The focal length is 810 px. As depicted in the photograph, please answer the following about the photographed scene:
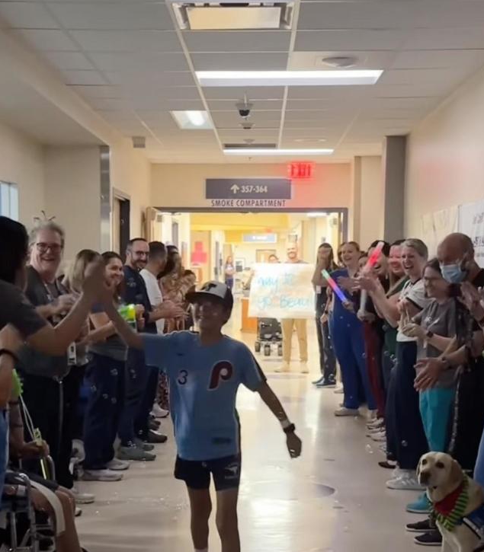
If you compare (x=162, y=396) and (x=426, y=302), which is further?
(x=162, y=396)

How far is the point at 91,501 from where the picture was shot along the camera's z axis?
5.03 meters

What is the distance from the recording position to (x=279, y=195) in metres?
13.6

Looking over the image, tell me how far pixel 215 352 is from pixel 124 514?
77.5 inches

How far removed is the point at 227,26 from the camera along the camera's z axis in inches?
230

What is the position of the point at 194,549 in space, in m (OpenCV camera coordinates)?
(-0.22, 1.27, 3.70)

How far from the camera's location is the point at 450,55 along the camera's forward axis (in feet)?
21.9

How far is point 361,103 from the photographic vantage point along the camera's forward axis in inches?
341

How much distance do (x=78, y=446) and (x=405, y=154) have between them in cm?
673

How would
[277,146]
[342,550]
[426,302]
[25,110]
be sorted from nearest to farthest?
[342,550] → [426,302] → [25,110] → [277,146]

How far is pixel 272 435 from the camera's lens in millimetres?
7266

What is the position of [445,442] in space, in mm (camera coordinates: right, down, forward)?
(1161, 953, 4618)

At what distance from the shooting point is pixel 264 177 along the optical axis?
13824mm

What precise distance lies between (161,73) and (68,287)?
2776mm

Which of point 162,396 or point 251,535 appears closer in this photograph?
point 251,535

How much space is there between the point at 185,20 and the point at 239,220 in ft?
72.9

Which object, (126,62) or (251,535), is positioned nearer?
(251,535)

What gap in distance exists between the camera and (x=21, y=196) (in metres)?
9.08

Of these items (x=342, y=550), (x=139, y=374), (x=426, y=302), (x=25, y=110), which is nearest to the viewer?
(x=342, y=550)

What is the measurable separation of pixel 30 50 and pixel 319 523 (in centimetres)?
424

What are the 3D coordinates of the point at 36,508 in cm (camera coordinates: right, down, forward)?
(-89, 100, 343)

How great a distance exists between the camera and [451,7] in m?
5.46

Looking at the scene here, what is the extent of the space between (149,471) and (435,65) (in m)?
4.12
